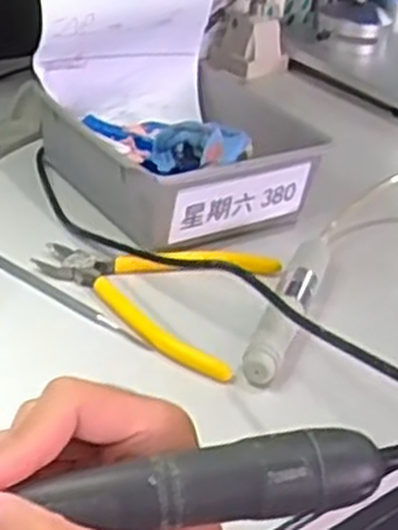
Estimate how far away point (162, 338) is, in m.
0.536
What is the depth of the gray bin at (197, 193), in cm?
64.7
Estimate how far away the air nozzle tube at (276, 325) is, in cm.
53.2
